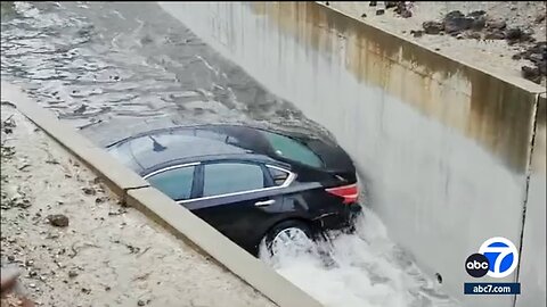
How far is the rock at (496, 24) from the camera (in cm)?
1132.0
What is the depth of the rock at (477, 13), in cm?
1206.6
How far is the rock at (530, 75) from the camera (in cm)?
867.2
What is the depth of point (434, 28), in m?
11.156
